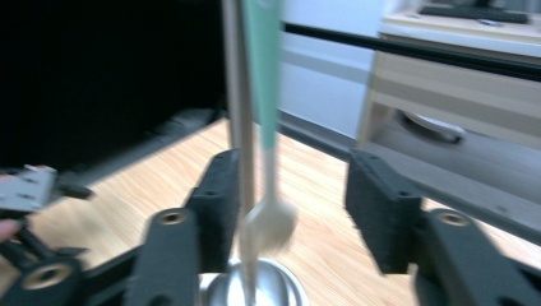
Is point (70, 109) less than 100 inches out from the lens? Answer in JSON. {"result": true}
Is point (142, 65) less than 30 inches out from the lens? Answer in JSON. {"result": false}
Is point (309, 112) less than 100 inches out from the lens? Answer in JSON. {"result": true}
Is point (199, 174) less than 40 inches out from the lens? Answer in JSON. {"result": true}
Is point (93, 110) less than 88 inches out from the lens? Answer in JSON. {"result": true}
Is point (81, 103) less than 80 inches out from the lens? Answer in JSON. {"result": true}
